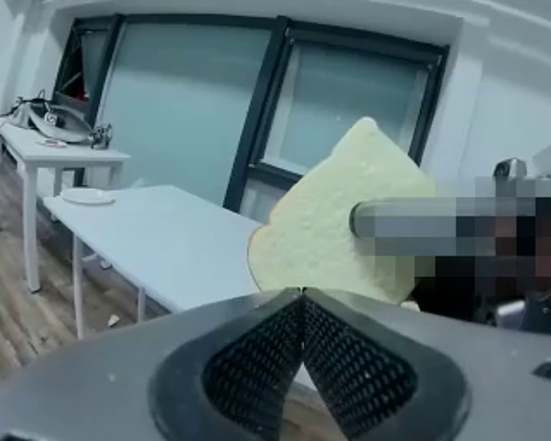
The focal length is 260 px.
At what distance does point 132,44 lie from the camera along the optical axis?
1743 millimetres

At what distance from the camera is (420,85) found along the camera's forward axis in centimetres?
104.8

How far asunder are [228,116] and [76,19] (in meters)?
2.48

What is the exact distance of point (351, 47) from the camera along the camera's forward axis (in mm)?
1085

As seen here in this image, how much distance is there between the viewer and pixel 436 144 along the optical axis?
82.9 cm

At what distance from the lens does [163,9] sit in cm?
143.4

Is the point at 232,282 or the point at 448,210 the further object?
the point at 232,282

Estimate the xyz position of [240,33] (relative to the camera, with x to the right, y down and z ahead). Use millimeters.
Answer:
(-240, -1135, 1340)

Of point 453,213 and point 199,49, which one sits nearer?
point 453,213

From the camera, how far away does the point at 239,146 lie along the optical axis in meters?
1.42

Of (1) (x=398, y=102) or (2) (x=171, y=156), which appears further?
(2) (x=171, y=156)

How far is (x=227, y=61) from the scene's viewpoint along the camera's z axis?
1409 millimetres

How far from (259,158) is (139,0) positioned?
1.47 m

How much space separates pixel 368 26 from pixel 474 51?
0.56m

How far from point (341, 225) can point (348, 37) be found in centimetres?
133.0

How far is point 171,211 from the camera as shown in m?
0.94

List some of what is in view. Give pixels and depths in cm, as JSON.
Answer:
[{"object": "bread", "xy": [332, 217], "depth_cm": 17.3}, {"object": "plate", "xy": [88, 198], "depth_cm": 77.9}]

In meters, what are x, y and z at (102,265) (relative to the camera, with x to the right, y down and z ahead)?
(-1.149, 0.341, 1.642)
